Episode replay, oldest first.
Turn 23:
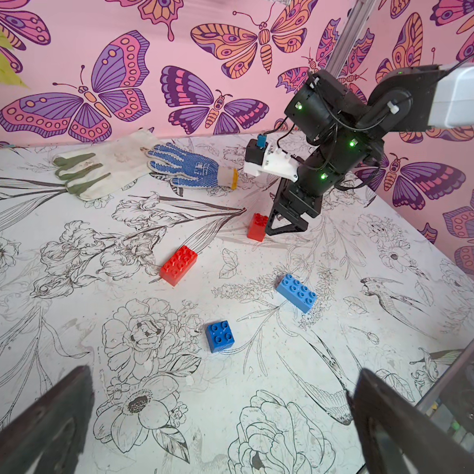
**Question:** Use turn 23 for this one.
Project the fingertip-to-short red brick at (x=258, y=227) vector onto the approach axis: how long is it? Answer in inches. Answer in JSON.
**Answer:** {"value_in": 16.5}

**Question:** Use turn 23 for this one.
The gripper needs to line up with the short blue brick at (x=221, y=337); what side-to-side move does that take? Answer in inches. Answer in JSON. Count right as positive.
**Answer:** {"right_in": -0.4}

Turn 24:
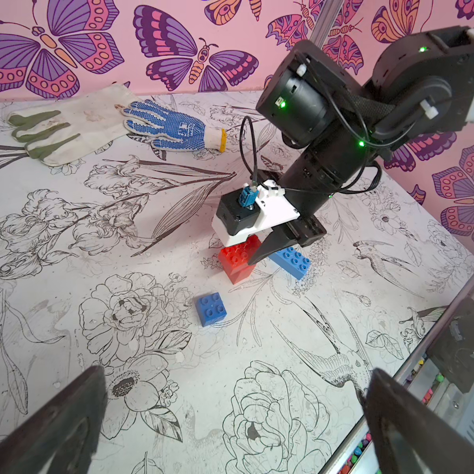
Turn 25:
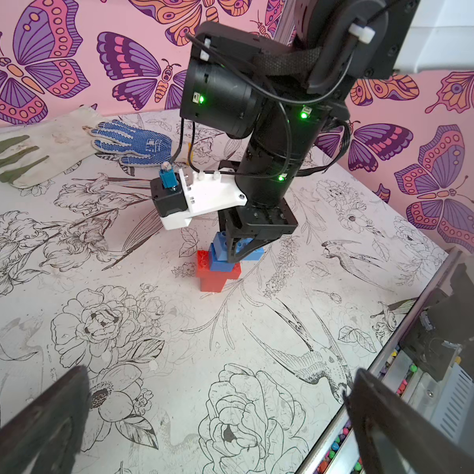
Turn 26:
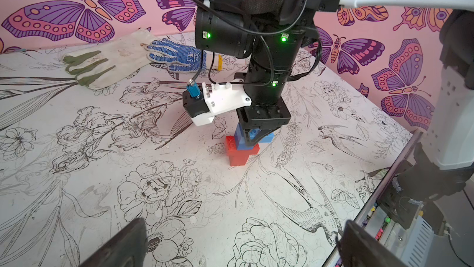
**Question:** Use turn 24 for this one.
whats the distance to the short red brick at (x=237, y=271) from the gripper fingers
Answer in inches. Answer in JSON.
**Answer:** {"value_in": 11.2}

